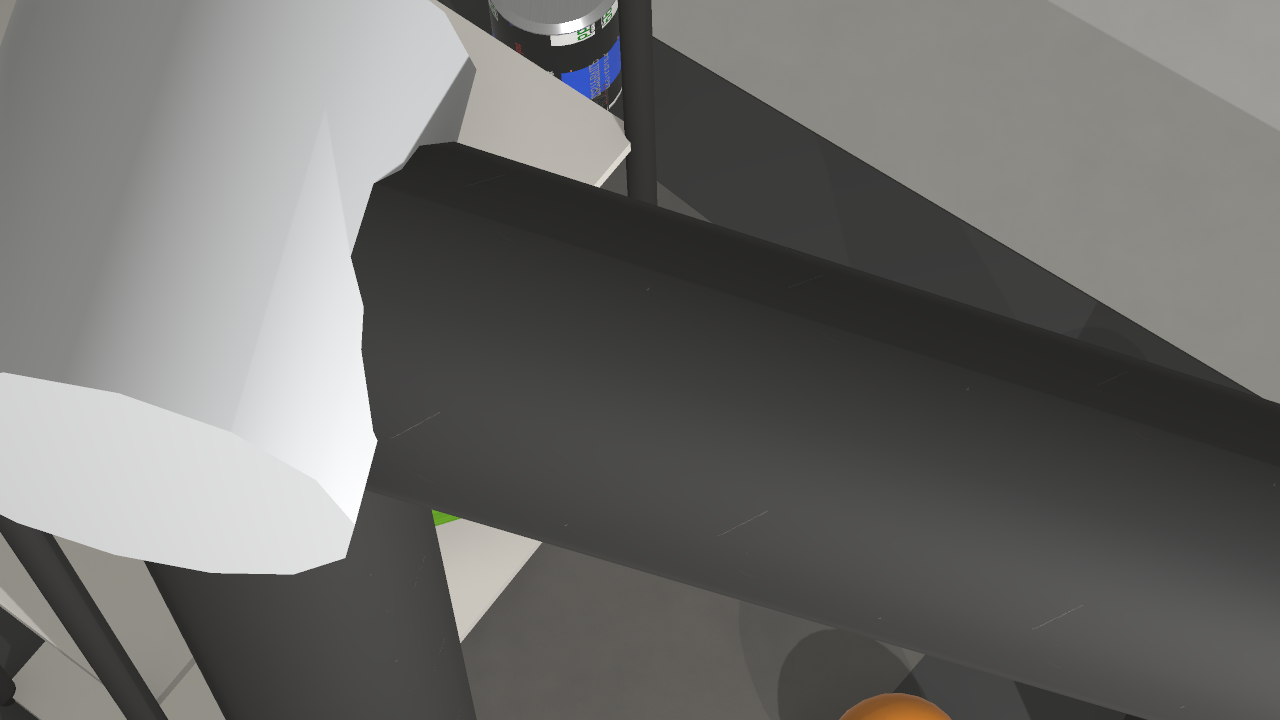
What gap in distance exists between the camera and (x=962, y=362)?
60.7cm

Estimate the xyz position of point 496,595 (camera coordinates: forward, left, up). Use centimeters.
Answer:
(139.9, 7.6, -12.5)

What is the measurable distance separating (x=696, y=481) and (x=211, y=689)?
290mm

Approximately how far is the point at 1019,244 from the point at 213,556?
1.666m

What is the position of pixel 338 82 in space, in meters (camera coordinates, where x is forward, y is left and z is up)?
(0.579, 0.066, 0.061)

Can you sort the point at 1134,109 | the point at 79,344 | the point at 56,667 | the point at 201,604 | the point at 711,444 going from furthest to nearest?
1. the point at 1134,109
2. the point at 56,667
3. the point at 201,604
4. the point at 711,444
5. the point at 79,344

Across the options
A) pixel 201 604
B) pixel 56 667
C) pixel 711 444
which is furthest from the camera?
pixel 56 667

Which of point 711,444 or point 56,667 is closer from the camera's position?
point 711,444

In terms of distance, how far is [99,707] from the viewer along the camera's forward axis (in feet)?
4.510

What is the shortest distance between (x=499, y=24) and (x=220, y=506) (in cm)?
88.1

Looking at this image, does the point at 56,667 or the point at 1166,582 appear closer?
the point at 1166,582

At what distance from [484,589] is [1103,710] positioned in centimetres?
32.9

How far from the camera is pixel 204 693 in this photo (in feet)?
4.517

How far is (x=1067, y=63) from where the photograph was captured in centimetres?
229.9

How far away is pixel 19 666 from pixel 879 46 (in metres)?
1.148

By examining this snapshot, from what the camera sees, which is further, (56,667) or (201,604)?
(56,667)

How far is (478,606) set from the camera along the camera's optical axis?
1.393 m

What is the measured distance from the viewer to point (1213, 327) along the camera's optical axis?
2192 millimetres

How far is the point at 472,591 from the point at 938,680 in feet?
0.817

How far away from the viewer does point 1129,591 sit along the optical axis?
60.7 centimetres

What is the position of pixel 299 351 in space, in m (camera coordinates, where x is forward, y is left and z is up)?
(0.561, 0.072, 0.002)

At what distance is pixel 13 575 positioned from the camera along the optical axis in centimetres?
108.6

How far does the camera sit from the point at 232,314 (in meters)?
0.552
